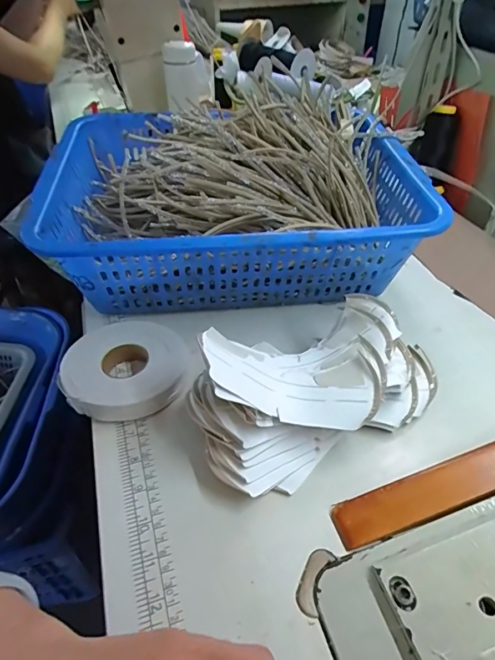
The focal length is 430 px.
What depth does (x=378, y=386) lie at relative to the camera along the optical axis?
33.2 cm

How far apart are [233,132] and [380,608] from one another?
0.45 meters

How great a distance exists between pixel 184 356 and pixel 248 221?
144 mm

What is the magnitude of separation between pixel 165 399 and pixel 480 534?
9.79 inches

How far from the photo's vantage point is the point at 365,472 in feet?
1.10

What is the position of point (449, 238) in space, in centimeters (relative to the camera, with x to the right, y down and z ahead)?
(30.1, -13.7, 64.3)

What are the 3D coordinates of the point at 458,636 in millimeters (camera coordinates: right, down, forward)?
(117, 170, 239)

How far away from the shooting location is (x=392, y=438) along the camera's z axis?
14.06 inches

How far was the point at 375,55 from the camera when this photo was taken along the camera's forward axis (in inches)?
72.79

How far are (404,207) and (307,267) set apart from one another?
0.447 feet

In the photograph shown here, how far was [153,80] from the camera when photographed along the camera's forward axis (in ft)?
2.94

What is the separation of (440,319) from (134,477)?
353 millimetres

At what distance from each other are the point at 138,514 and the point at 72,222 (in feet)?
0.99

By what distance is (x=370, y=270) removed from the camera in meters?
0.44

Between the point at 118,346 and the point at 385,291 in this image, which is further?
the point at 385,291

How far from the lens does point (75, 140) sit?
53.7 cm

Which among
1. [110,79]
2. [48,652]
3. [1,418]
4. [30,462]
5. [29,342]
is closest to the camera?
[48,652]

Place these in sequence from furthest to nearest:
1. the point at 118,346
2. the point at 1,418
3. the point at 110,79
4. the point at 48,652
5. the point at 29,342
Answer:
the point at 110,79 → the point at 29,342 → the point at 1,418 → the point at 118,346 → the point at 48,652

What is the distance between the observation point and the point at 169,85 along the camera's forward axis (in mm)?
838

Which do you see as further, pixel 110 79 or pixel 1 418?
pixel 110 79

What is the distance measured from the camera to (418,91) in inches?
26.86

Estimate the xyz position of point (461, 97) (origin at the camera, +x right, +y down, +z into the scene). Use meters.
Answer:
(0.308, -0.336, 0.622)

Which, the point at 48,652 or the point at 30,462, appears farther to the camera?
the point at 30,462
